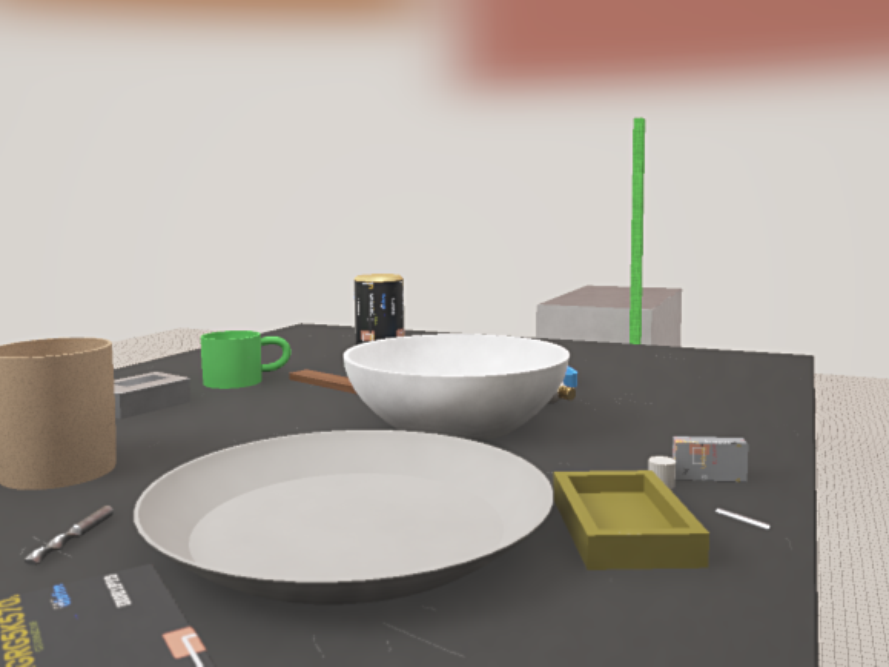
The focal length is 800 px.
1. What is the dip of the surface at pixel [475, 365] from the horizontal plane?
59 deg
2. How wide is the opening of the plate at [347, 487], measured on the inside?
0.26 m
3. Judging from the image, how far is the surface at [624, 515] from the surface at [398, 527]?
0.15 m
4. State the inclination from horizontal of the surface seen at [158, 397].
90 deg
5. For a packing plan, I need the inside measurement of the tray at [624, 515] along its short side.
0.06 m
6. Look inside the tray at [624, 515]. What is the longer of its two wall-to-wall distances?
0.10 m
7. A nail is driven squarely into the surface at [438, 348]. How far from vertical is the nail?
75 deg
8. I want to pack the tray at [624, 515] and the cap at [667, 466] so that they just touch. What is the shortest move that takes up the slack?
0.02 m
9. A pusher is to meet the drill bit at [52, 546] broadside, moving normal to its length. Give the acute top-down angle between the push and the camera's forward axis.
81 deg
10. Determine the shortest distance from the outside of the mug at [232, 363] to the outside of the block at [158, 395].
0.06 m
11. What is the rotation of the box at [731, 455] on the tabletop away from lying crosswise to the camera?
6 deg
